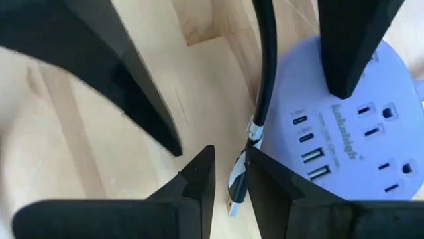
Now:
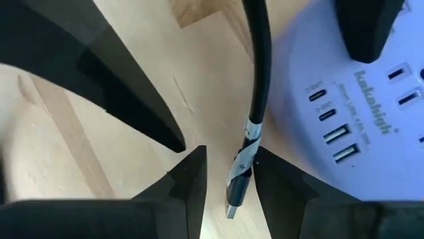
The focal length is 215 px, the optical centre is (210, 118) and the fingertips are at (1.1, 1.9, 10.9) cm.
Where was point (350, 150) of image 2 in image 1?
[322, 170]
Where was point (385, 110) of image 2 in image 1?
[353, 139]
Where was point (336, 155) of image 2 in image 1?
[310, 173]
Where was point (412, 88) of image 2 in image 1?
[375, 124]
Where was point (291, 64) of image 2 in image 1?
[281, 90]
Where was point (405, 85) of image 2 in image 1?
[370, 121]
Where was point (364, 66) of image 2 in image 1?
[339, 100]
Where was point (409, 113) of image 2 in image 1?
[373, 143]
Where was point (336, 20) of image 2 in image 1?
[320, 61]
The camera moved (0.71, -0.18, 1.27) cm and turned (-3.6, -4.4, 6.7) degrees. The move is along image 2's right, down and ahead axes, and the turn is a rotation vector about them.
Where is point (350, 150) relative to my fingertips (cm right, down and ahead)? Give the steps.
In image 1: (322, 170)
Lens distortion: small
Without the rotation = (322, 170) rotated by (3.6, 4.4, -6.7) degrees = (347, 143)
Disparity in y = 143 − 150 = -7 px, too small to triangulate
Depth by eye ≈ 10.3 cm
Right of the camera = (x − centre x) × depth / focal length = (350 − 210) × 10.3 / 215 = 6.7 cm
Down from the camera = (y − centre y) × depth / focal length = (150 − 118) × 10.3 / 215 = 1.5 cm
Offset = (right, down, depth) − fingertips = (6.7, 1.5, 10.3) − (1.1, 1.9, 10.9) = (5.6, -0.4, -0.6) cm
Between the fingers? no
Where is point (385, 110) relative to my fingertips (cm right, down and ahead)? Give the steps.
In image 1: (353, 139)
Lens distortion: small
Without the rotation = (353, 139) rotated by (3.6, 4.4, -6.7) degrees = (379, 108)
Disparity in x = 379 − 385 = -6 px, too small to triangulate
Depth by eye ≈ 10.1 cm
Right of the camera ≈ 8.4 cm
Down from the camera ≈ -0.4 cm
Offset = (right, down, depth) − fingertips = (8.4, -0.4, 10.1) − (1.1, 1.9, 10.9) = (7.3, -2.3, -0.8) cm
Between the fingers? no
